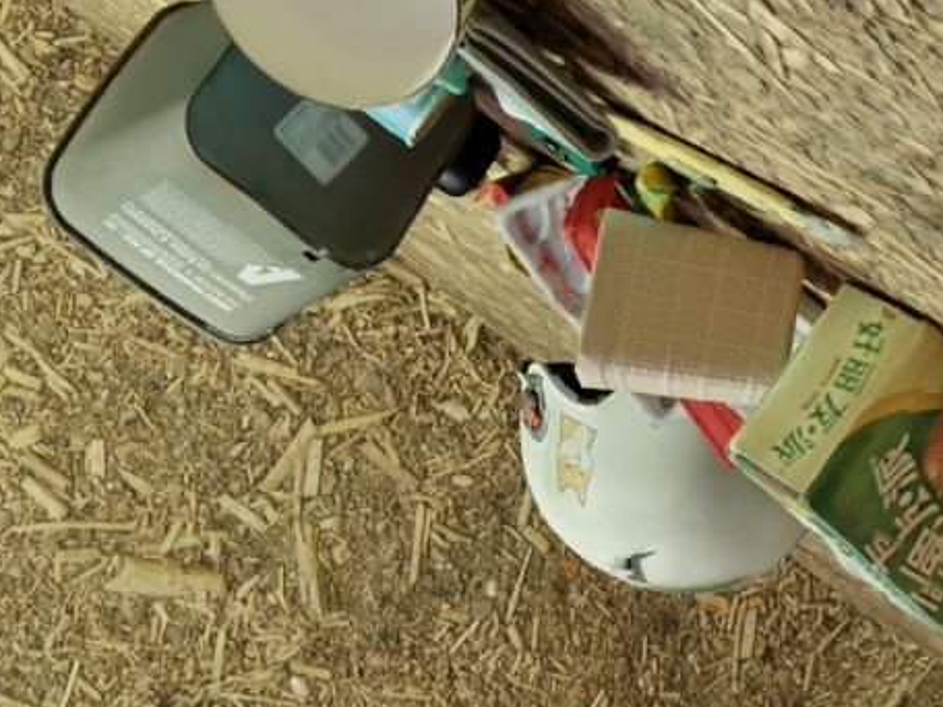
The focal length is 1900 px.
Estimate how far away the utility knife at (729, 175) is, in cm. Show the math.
Edge pixels: (614, 128), (853, 239)
Physical span across the line of sight ≈ 13.0 cm
Span in the image = √((853 - 614)² + (239 - 128)²) = 264 px
Distance from the camera = focal length × physical span / span in the image = 1900 × 13.0 / 264 = 93.6 cm
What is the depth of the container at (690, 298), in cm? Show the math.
Edge pixels: (587, 294), (795, 333)
Physical span across the line of sight ≈ 11.5 cm
Span in the image = √((795 - 587)² + (333 - 294)²) = 212 px
Distance from the camera = focal length × physical span / span in the image = 1900 × 11.5 / 212 = 103.1 cm
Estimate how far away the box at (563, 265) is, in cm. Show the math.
Edge pixels: (587, 176), (731, 468)
Physical span across the line of sight ≈ 20.1 cm
Span in the image = √((731 - 587)² + (468 - 176)²) = 326 px
Distance from the camera = focal length × physical span / span in the image = 1900 × 20.1 / 326 = 117.1 cm
